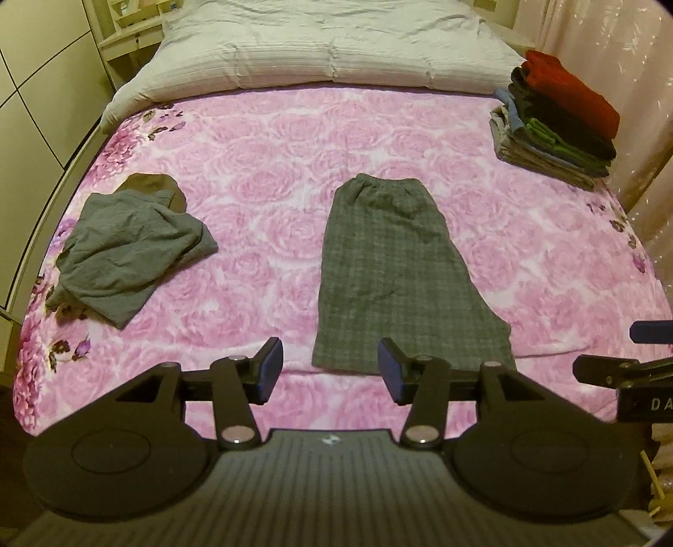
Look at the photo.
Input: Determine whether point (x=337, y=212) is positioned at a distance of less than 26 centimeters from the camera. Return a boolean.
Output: False
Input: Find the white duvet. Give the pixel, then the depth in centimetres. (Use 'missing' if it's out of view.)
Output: (x=336, y=46), 74.9 centimeters
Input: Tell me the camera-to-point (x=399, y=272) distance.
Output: About 49.1 centimeters
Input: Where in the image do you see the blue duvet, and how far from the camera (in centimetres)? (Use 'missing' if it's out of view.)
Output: missing
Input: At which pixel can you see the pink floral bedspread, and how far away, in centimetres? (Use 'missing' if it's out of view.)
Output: (x=274, y=147), 66.0 centimeters
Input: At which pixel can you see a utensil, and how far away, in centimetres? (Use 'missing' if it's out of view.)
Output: missing
